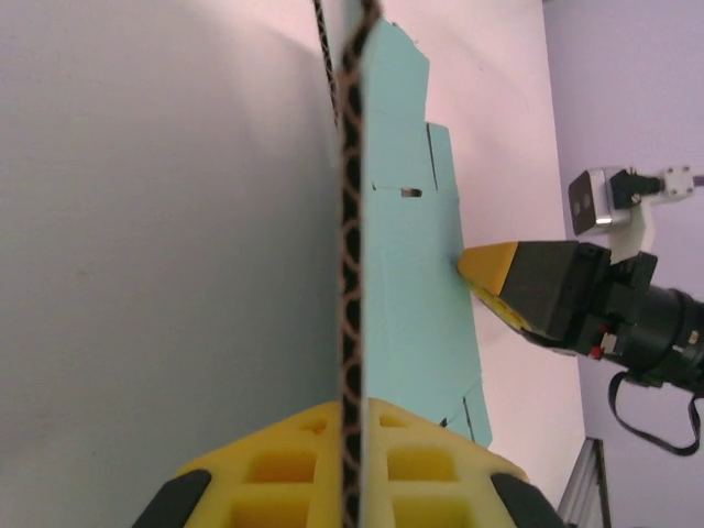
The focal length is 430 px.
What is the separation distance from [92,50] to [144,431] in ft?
0.360

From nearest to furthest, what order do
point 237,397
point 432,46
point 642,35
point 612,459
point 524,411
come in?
point 237,397 < point 432,46 < point 524,411 < point 642,35 < point 612,459

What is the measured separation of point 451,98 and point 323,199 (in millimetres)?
188

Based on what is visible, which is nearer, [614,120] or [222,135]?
[222,135]

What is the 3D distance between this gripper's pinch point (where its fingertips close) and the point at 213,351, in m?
0.070

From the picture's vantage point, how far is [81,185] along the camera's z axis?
115 mm

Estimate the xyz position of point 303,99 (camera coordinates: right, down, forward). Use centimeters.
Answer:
(-2.0, -7.3, 19.0)

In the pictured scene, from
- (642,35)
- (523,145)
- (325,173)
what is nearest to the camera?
(325,173)

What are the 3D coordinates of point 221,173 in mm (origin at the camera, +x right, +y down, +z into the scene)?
(-45, -32, 153)

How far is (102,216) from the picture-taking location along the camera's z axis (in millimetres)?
119

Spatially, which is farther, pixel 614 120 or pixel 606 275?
pixel 614 120

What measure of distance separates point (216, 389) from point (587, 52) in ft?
2.433

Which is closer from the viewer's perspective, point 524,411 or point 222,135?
point 222,135

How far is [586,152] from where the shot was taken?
2.148 ft

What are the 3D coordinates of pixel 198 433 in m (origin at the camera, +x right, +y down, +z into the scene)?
(-0.048, 0.055, 0.138)

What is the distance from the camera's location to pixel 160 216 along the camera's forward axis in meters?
0.133

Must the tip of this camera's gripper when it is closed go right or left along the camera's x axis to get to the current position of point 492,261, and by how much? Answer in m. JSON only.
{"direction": "right", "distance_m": 0.083}

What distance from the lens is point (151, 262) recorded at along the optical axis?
0.425 feet

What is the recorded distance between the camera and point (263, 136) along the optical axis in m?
0.170

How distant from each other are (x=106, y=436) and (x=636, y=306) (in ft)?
0.807

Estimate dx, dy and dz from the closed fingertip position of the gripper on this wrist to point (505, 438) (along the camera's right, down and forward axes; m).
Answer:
(0.134, 0.116, 0.278)

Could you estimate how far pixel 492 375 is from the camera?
35.4cm

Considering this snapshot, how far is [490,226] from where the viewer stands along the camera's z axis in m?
0.377

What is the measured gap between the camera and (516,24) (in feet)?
1.667

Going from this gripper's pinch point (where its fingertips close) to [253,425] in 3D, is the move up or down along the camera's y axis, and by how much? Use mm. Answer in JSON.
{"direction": "down", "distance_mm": 24}

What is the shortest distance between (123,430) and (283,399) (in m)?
0.062
